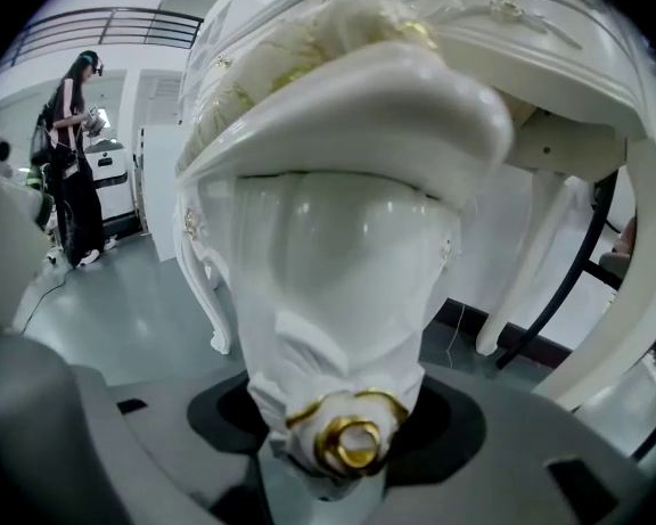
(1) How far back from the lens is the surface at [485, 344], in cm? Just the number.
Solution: 38.1
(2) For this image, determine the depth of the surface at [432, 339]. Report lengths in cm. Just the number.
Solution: 46.1
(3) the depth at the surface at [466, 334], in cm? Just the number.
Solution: 46.4
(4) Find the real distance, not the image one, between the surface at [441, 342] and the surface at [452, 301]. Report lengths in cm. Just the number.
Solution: 14.0
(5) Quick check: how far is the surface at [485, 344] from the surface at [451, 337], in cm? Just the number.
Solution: 11.3
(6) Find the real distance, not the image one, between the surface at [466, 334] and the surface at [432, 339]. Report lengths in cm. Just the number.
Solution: 14.7
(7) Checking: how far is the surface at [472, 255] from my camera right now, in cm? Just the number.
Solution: 42.3
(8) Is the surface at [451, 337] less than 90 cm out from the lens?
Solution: Yes.
